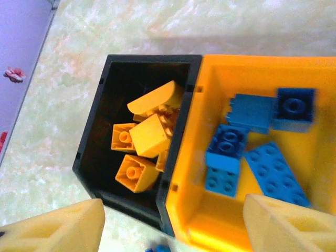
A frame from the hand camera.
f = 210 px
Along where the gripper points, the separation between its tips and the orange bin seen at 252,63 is 10.9 centimetres.
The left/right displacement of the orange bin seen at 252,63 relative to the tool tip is 6.8 centimetres to the right.
